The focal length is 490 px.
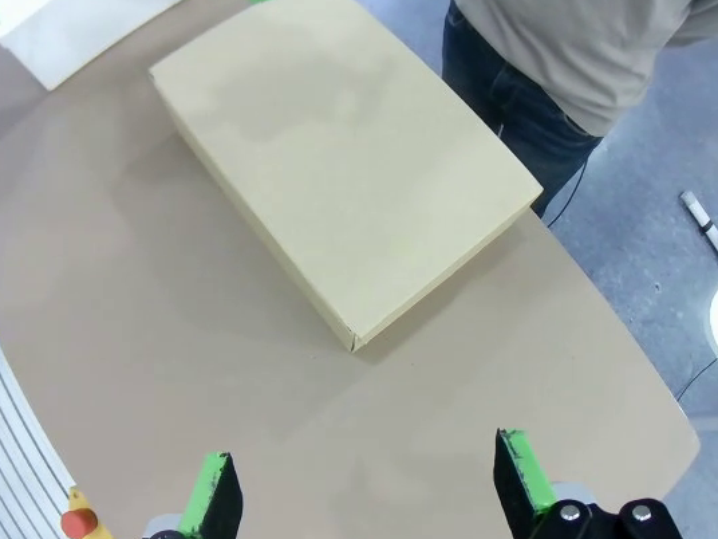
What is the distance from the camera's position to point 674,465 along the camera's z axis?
1.537 feet

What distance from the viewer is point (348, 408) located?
0.47 metres

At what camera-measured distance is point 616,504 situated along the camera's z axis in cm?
45.5

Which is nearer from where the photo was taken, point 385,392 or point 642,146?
point 385,392

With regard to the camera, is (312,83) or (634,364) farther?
(634,364)

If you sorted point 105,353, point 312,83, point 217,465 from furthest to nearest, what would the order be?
1. point 105,353
2. point 312,83
3. point 217,465

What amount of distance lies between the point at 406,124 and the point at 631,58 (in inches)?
13.57

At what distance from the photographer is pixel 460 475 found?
460 millimetres

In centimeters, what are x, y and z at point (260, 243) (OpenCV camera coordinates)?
(-10.5, -2.8, 51.4)

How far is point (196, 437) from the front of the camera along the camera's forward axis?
46.0 centimetres

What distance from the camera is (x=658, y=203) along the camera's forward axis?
1572 millimetres

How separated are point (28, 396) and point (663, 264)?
181.2 cm

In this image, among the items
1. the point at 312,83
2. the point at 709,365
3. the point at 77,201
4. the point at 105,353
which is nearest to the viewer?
the point at 312,83

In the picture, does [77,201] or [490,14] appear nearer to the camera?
[77,201]

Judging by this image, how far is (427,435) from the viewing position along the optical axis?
18.50 inches

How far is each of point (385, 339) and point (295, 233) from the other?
0.530 ft

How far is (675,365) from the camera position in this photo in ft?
4.62

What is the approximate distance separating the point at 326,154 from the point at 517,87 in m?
0.40

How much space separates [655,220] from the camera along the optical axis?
61.12 inches

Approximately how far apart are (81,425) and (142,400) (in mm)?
84

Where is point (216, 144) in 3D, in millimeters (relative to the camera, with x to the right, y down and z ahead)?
(-126, -111, 410)

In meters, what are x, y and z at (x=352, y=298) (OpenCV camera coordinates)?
(-0.005, 0.022, 0.381)

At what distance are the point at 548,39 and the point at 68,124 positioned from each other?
634 millimetres
